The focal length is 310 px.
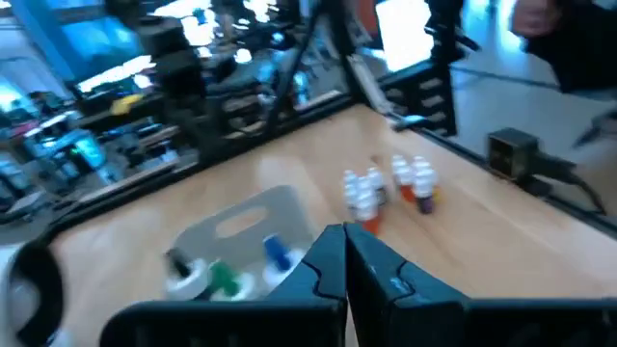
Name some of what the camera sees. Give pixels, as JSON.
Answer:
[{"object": "tray", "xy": [253, 221]}]

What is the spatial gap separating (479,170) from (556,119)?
5.544 feet

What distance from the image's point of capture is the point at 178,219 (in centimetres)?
54.0

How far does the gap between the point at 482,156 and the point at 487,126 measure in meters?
1.690

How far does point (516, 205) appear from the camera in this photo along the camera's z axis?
31.5 centimetres

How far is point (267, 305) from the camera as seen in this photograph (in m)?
0.036

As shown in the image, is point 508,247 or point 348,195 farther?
point 348,195

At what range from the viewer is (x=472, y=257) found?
28.2 cm

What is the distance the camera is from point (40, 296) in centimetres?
32.8

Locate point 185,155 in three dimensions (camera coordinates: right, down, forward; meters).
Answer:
(-0.305, -0.051, 0.758)

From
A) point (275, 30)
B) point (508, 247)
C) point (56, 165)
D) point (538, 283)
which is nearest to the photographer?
point (538, 283)

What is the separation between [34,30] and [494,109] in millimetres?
2314

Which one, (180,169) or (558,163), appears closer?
(558,163)

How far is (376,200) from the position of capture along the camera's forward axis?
0.355 m

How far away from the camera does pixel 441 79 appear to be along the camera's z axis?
29.52 inches

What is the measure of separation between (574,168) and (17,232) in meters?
4.302

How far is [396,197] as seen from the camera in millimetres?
391

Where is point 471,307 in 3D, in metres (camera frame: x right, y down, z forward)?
(0.018, 0.015, 0.035)
